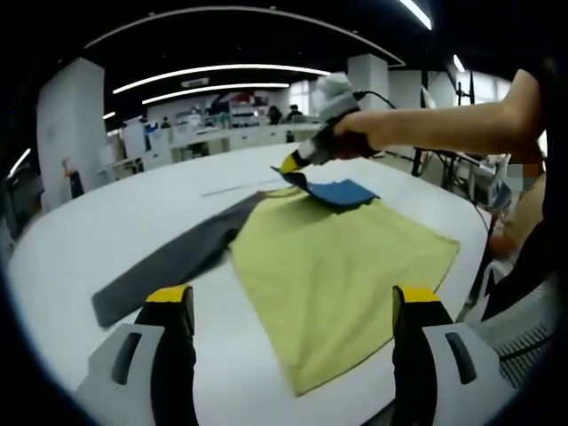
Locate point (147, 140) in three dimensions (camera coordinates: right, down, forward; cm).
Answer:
(-178.1, -85.4, 171.1)

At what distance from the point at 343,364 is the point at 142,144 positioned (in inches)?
102.45

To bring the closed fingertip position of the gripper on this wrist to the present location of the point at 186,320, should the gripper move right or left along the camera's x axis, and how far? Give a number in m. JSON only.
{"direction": "left", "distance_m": 0.048}

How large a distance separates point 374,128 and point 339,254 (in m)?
0.19

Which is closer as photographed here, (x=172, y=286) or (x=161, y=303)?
(x=161, y=303)

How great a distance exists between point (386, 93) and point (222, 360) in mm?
4922

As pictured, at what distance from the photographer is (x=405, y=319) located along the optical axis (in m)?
0.07

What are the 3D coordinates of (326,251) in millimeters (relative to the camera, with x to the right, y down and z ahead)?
(53, 65, 283)

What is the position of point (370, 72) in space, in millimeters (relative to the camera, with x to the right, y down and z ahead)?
(1713, -2985, 3025)

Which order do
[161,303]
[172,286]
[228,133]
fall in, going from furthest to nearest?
1. [228,133]
2. [172,286]
3. [161,303]

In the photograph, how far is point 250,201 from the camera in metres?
0.44

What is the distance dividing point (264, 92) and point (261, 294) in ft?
21.16

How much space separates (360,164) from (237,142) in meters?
1.97

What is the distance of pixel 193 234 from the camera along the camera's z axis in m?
0.32

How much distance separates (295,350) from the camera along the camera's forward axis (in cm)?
15.0

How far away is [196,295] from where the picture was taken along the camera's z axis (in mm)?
211

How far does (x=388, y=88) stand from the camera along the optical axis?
336.9 centimetres

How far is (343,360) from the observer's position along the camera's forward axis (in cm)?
13.5

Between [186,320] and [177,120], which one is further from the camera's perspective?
[177,120]

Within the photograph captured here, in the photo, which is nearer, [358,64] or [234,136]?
[234,136]

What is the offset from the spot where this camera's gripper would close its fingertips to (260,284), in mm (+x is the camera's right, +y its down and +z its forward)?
(-38, 47, 106)

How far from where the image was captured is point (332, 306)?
7.76 inches

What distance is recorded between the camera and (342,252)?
280 millimetres

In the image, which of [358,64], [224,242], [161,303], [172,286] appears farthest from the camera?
[358,64]

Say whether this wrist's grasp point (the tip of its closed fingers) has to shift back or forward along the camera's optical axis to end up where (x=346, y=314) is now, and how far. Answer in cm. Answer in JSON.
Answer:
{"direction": "forward", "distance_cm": 6.1}

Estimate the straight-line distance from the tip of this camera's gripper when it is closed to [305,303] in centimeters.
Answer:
10.1

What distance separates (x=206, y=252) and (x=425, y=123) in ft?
1.21
